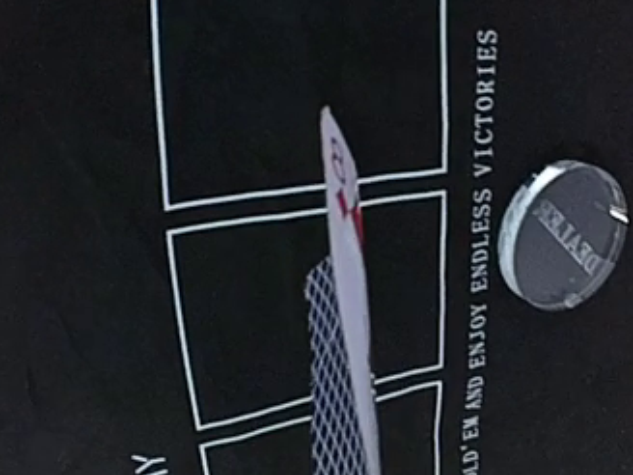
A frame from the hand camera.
- pixel x=246, y=298 camera depth: 212mm
- nearest pick (pixel x=12, y=136, pixel x=325, y=398): pixel x=12, y=136
- depth of pixel x=93, y=49: 172mm
- nearer of pixel x=232, y=402 and pixel x=533, y=429: pixel x=232, y=402
